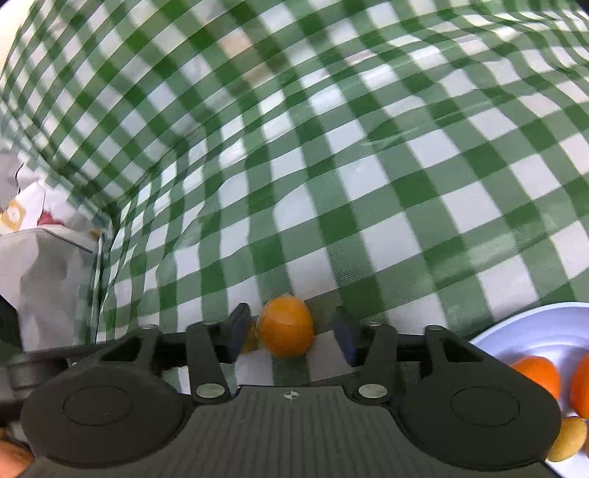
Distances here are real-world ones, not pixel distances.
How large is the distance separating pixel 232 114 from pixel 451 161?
0.926 feet

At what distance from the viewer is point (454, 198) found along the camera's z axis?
0.530ft

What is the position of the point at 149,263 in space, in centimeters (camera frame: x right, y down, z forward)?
(-17.0, 2.1, 29.7)

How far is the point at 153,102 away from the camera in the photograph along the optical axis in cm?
30.8

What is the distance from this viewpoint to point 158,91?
0.975 feet

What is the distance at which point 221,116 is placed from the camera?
0.34m

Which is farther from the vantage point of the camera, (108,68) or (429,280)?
(108,68)

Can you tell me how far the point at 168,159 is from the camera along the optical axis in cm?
37.6

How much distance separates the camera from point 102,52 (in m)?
0.23

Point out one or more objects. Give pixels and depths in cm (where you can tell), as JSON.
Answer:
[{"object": "yellowish fruit", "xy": [569, 439]}, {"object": "pale blue plate", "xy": [534, 327]}, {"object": "orange fruit", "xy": [285, 331], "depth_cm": 15.9}]

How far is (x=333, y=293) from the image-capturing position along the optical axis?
184 millimetres

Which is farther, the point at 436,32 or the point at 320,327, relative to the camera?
the point at 436,32

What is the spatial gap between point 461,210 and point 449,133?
0.237ft

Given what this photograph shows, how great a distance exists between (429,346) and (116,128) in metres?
0.44

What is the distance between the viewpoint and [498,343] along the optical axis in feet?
0.34

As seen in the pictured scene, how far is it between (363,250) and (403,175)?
6.5cm

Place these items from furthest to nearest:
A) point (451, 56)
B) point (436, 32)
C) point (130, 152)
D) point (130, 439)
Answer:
point (130, 152) > point (436, 32) > point (451, 56) > point (130, 439)

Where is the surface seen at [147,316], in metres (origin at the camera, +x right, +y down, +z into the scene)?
(-0.158, 0.077, 0.263)
